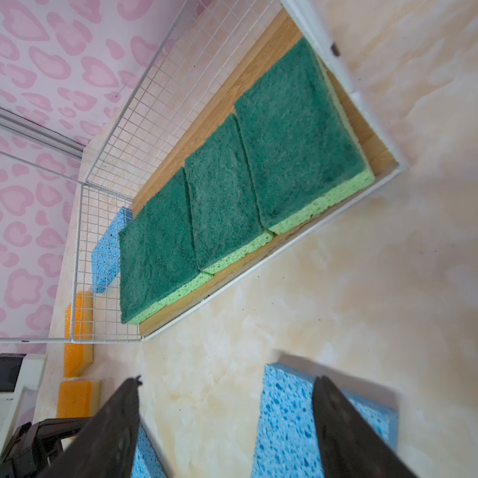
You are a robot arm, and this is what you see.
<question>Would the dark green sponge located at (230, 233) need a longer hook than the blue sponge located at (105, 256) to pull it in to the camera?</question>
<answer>no</answer>
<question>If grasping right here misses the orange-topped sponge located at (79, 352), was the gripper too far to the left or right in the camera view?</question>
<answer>right</answer>
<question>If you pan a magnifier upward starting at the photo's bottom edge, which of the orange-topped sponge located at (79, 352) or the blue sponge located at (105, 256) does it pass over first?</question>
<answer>the orange-topped sponge</answer>
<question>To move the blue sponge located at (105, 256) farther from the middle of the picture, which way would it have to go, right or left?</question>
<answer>left</answer>
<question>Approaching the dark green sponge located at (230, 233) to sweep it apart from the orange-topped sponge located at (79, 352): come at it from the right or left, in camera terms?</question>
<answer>left</answer>
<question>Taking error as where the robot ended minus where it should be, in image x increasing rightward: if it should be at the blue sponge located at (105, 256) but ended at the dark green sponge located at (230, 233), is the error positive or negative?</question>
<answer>positive</answer>
